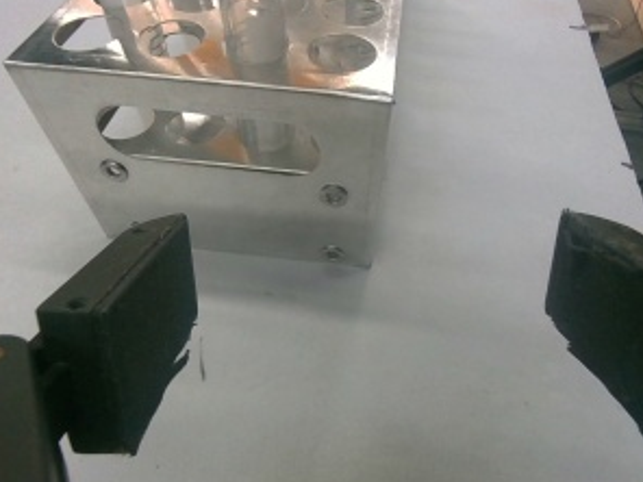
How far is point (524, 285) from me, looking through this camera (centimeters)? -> 16.9
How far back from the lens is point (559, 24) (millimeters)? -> 287
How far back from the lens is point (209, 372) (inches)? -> 5.9
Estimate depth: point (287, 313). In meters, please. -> 0.163
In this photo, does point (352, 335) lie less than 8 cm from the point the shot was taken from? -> no
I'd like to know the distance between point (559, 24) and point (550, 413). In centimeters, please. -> 24.9
